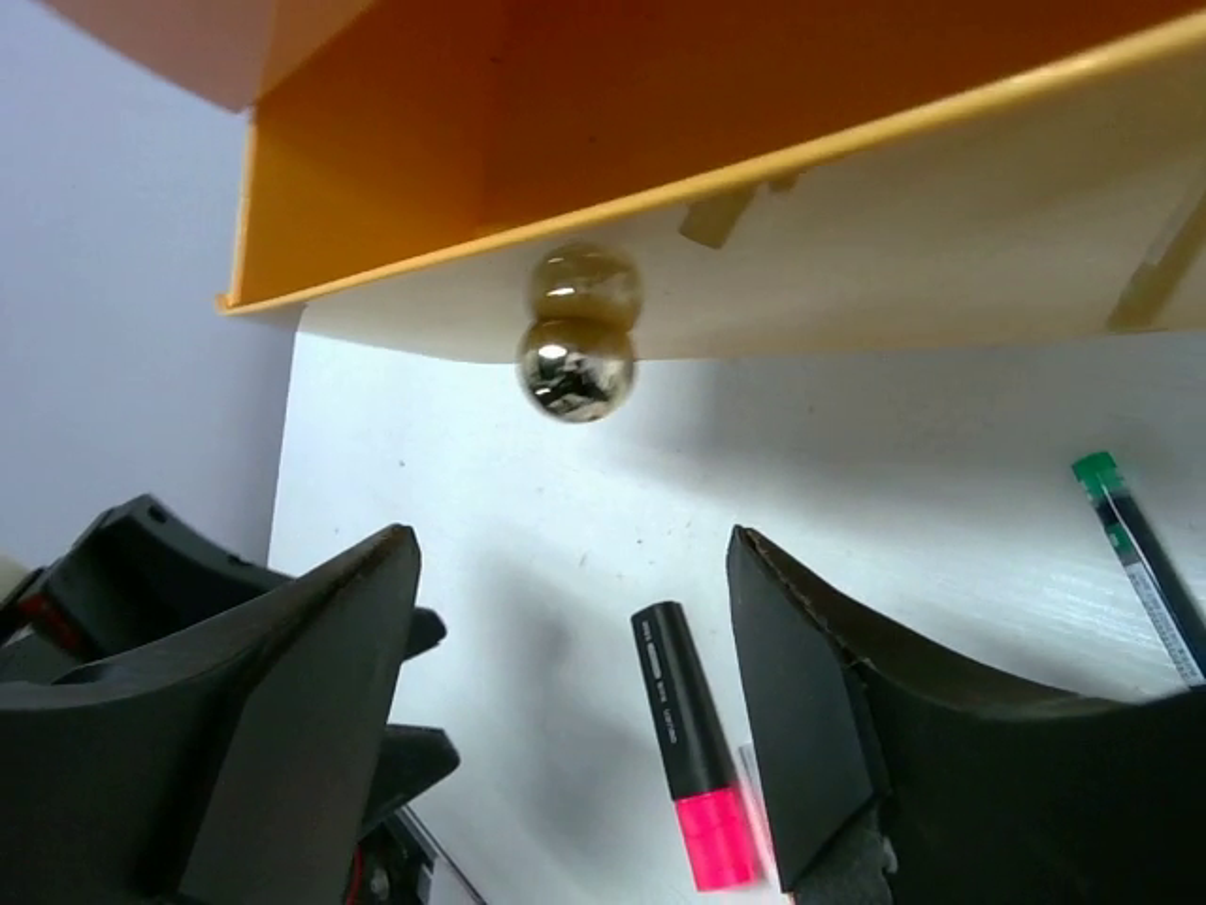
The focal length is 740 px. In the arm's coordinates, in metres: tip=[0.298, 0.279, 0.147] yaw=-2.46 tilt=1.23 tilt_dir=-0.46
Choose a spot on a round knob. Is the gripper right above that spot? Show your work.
Round knob: at (575, 362)
Spot straight below the gripper: (898, 554)
Gap right in the picture ~ 0.014 m, after correcting for the viewing angle (in raw pixels, the point is left of the landing spot)
Gap up in the picture ~ 0.034 m
Picture right, in the arm's axes = (cos(yaw), sin(yaw)) = (cos(-2.46), sin(-2.46)) = (-0.777, -0.630)
Picture up, in the arm's axes = (-sin(yaw), cos(yaw)) = (0.630, -0.777)
Move = gap right * picture right + gap up * picture up = 0.014 * (-0.777, -0.630) + 0.034 * (0.630, -0.777) = (0.011, -0.035) m
New position = tip + move = (0.298, 0.279) + (0.011, -0.035) = (0.309, 0.244) m
Distance to move = sqrt(0.011**2 + (-0.035)**2) = 0.037 m
Lined up (within 0.02 m)? 0.037 >= 0.02, so no
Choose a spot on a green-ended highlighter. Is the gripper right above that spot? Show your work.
Green-ended highlighter: at (1120, 500)
Spot straight below the gripper: (898, 554)
Gap right in the picture ~ 0.063 m
Gap up in the picture ~ 0.013 m
Picture right, in the arm's axes = (cos(yaw), sin(yaw)) = (cos(-2.46), sin(-2.46)) = (-0.777, -0.630)
Picture up, in the arm's axes = (-sin(yaw), cos(yaw)) = (0.630, -0.777)
Move = gap right * picture right + gap up * picture up = 0.063 * (-0.777, -0.630) + 0.013 * (0.630, -0.777) = (-0.041, -0.050) m
New position = tip + move = (0.298, 0.279) + (-0.041, -0.050) = (0.257, 0.229) m
Distance to move = sqrt((-0.041)**2 + (-0.050)**2) = 0.065 m
Lined up (within 0.02 m)? 0.065 >= 0.02, so no
